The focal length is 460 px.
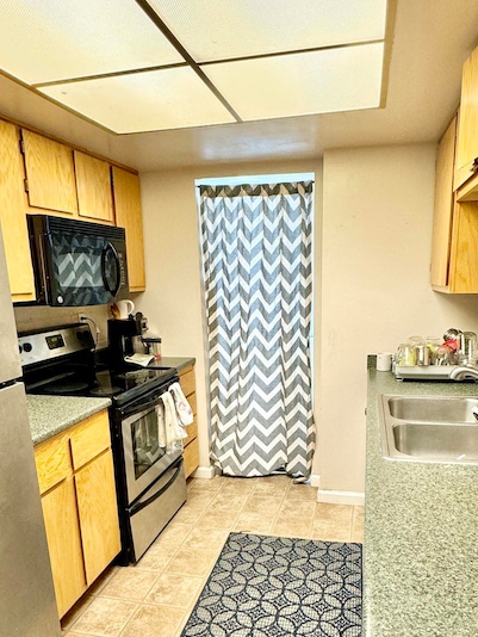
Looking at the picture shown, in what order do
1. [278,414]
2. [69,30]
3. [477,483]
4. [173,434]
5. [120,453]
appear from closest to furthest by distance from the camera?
[477,483] < [69,30] < [120,453] < [173,434] < [278,414]

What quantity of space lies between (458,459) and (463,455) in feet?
1.35

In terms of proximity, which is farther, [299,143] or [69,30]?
[299,143]

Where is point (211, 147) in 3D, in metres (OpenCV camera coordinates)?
(-0.15, -0.93, 2.81)

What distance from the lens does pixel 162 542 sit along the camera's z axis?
8.46 feet

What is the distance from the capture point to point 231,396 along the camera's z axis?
11.1 feet

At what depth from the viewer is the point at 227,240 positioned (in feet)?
10.9

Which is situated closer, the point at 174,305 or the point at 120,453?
the point at 120,453

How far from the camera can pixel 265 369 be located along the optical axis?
10.9 ft

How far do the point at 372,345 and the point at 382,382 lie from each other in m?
0.55

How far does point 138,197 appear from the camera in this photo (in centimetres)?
344

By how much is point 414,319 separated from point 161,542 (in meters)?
2.04

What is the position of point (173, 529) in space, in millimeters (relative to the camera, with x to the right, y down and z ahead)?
(-408, 1312, 2726)

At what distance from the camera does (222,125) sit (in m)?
2.38

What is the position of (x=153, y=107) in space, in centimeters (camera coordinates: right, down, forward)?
(-35, -85, 211)

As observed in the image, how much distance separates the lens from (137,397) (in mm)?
2474

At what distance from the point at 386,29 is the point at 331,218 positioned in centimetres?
152

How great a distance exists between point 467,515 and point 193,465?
2.57m

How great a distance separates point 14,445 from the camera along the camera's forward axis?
4.72 feet

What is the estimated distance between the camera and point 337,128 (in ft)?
8.09

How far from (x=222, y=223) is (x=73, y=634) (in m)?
2.55

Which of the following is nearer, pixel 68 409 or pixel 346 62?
pixel 346 62

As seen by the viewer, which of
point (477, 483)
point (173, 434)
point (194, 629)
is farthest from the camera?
point (173, 434)
